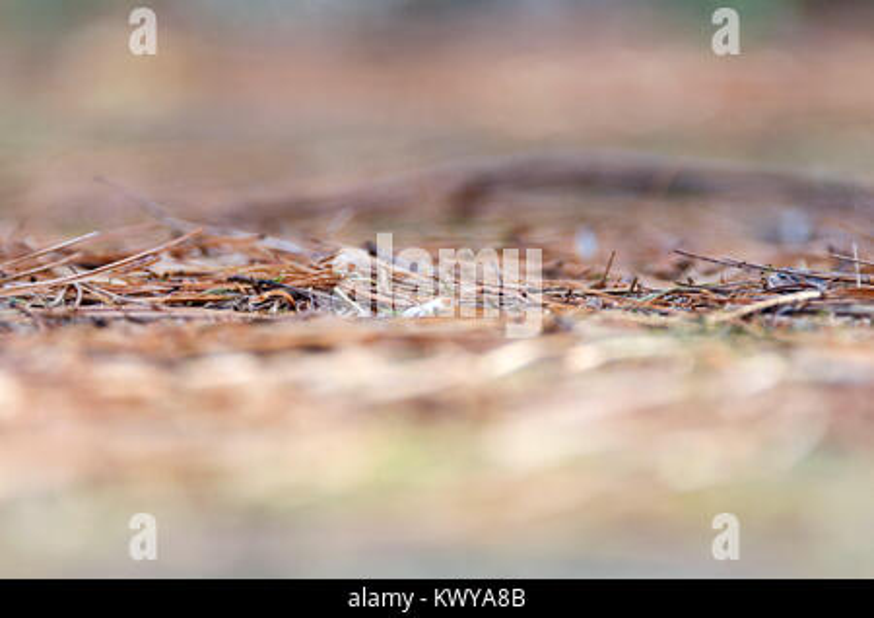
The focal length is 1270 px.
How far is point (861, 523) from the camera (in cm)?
50.5
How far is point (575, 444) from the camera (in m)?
0.536
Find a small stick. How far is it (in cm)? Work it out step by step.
Position in the image: (766, 306)
Opposite edges: (709, 319), (820, 292)
Apparent span = sqrt((820 - 709)^2 + (319 - 292)^2) = 114 px
Real span: about 6.0 cm
Distance = focal length * real span / apparent span = 1270 * 6.0 / 114 = 66.8 cm
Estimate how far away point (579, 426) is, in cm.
54.6
